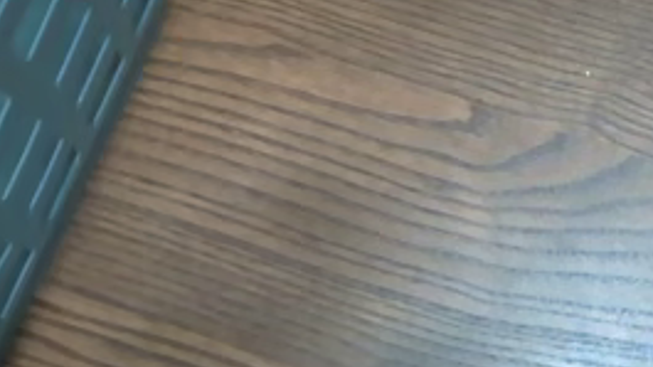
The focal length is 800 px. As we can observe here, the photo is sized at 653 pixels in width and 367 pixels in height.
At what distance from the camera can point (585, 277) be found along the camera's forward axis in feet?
1.001

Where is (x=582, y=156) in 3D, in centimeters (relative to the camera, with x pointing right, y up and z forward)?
(10.3, 1.1, 31.6)

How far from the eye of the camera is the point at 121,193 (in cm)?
32.9

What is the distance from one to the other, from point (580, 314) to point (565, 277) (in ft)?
0.050

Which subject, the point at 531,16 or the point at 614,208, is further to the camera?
the point at 531,16

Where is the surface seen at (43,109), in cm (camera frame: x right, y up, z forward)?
(-8.2, 2.1, 24.1)

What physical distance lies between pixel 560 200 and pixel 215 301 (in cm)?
14.2

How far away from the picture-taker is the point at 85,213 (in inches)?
12.97

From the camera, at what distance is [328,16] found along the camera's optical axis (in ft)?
1.111

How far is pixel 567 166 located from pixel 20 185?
0.200m

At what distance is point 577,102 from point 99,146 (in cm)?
19.1

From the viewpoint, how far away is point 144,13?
0.292 m

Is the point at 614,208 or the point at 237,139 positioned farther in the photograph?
the point at 237,139

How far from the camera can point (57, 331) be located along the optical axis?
320mm

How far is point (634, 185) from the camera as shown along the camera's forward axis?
311 millimetres

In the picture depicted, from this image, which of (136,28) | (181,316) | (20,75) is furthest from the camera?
(181,316)

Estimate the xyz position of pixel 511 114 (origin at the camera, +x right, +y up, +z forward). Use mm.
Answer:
(75, 28, 322)

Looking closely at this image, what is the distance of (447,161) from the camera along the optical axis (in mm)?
320

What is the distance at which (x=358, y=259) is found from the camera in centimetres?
31.5

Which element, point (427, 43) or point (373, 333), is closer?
point (373, 333)

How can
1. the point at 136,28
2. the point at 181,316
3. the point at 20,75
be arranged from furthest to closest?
1. the point at 181,316
2. the point at 136,28
3. the point at 20,75

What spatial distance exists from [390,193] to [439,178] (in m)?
0.021

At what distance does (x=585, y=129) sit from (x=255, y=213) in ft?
0.450
